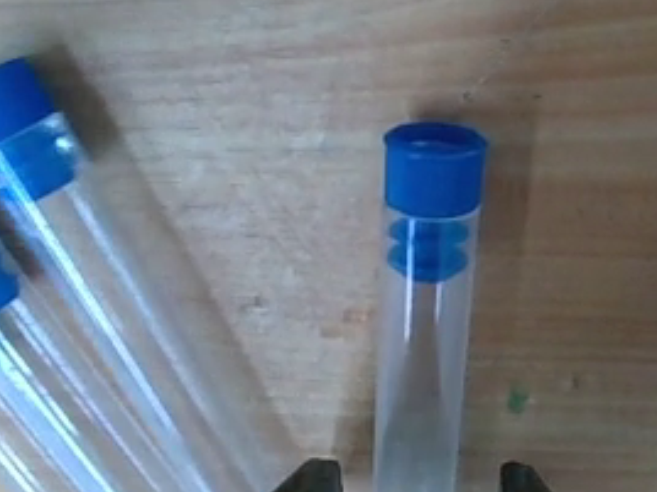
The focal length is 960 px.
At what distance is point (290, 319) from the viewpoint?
0.476ft

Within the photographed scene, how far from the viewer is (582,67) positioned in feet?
0.399

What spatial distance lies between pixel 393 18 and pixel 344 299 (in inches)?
1.61

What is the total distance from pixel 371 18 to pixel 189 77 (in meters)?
0.026

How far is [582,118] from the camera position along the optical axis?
124 mm

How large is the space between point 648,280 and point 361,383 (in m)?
0.046

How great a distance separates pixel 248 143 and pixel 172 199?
0.015 meters

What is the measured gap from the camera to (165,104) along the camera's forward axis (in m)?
0.138

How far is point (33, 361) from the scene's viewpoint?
0.512 ft

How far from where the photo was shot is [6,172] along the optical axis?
0.139 metres

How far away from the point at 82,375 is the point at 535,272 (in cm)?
7.4

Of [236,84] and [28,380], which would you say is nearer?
[236,84]

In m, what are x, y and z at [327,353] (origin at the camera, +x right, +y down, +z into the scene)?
(0.000, 0.017, 0.146)

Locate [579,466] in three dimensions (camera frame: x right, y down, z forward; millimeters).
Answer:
(39, 34, 143)

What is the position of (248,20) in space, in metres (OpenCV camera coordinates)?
(-0.010, -0.029, 0.131)

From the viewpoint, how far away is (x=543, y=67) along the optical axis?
0.123 meters

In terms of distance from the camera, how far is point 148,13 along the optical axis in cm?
13.4

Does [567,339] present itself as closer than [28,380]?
Yes

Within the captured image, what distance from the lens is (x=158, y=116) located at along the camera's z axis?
0.455ft

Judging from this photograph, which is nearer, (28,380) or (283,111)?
(283,111)
